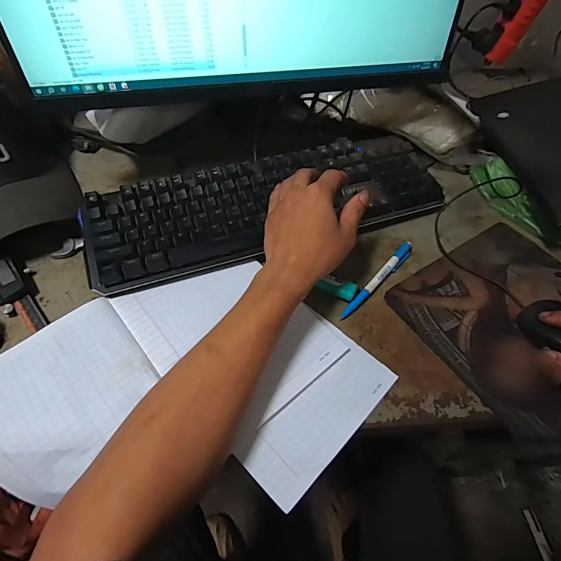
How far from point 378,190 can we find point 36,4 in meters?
0.40

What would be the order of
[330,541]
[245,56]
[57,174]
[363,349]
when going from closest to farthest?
1. [363,349]
2. [245,56]
3. [57,174]
4. [330,541]

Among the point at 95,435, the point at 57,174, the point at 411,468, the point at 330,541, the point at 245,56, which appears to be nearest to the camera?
the point at 95,435

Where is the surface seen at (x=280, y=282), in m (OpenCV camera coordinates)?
(0.000, 0.002, 0.313)

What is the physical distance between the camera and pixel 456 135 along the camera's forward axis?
527mm

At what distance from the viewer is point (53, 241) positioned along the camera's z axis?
1.321 ft

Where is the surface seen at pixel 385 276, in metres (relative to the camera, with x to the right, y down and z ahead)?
(0.118, -0.005, 0.401)

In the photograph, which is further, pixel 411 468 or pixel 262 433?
pixel 411 468

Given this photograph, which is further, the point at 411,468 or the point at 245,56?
the point at 411,468

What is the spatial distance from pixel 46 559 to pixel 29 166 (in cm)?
40.8

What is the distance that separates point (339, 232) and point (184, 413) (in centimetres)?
20.8

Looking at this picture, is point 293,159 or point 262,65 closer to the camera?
point 262,65

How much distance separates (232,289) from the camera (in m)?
0.38

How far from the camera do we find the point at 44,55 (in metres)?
0.35

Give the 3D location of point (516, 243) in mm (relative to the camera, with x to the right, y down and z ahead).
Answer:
(297, -47, 447)

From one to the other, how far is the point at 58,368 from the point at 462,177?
0.56 meters

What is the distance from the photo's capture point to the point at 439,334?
1.196 ft

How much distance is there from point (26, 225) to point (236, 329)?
275 mm

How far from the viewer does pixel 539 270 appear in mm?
423

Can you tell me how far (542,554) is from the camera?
0.89m

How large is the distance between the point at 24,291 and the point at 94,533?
262 mm

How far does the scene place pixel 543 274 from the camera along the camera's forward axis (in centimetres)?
42.1

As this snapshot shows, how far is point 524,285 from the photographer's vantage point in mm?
406
